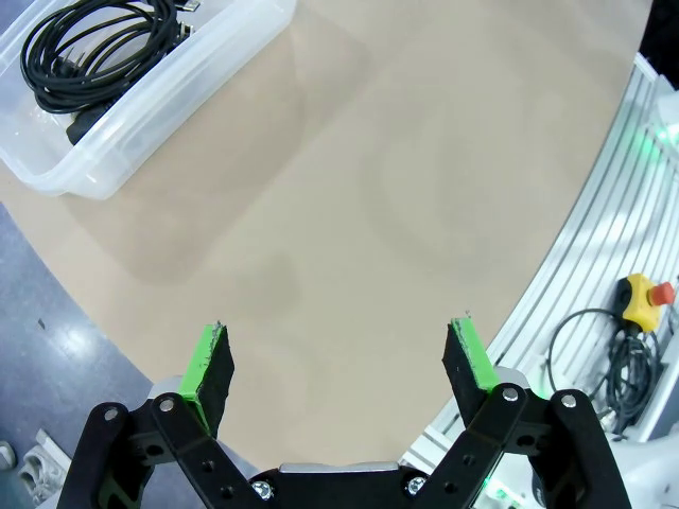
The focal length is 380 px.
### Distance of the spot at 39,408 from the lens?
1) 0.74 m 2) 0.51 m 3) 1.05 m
3

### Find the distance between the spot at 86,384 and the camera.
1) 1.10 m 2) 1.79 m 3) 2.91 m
1

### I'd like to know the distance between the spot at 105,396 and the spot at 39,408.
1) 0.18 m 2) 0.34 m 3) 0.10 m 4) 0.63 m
2

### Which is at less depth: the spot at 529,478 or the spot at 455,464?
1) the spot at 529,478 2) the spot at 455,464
2

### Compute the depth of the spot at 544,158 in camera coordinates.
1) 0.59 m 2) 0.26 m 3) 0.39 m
3

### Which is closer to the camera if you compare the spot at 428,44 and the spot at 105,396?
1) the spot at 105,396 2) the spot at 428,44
2

